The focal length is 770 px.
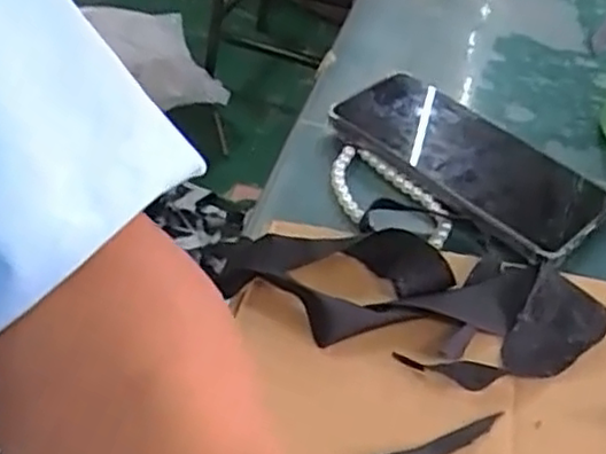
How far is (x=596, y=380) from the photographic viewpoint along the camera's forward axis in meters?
0.34

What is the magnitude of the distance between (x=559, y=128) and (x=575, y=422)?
9.96 inches

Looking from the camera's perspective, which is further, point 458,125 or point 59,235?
point 458,125

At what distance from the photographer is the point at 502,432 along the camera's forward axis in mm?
318

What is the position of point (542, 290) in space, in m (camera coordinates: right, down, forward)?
(0.111, 0.030, 0.354)

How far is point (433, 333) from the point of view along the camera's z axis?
35.5 cm

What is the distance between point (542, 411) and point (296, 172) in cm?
21.4

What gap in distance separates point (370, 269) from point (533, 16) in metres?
0.39

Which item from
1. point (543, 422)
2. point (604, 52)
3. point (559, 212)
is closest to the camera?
point (543, 422)

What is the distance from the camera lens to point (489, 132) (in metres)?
0.48

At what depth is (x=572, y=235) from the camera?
411 millimetres

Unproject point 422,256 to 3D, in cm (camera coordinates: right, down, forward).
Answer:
(5.8, 1.4, 37.0)

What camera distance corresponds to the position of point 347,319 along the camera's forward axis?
1.136 feet

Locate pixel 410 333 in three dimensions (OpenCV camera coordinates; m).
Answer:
(0.050, 0.049, 0.353)

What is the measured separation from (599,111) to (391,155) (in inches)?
7.44

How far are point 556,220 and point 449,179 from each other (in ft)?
0.21

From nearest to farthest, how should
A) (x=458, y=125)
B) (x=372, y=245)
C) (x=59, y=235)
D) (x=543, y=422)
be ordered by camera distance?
(x=59, y=235) → (x=543, y=422) → (x=372, y=245) → (x=458, y=125)

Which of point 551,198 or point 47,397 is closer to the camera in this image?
point 47,397

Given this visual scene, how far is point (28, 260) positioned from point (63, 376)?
36 mm

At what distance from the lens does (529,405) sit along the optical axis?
1.070ft

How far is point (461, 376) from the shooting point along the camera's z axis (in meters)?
0.33

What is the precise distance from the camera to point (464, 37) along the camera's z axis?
2.055ft

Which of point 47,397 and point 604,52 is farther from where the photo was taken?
point 604,52
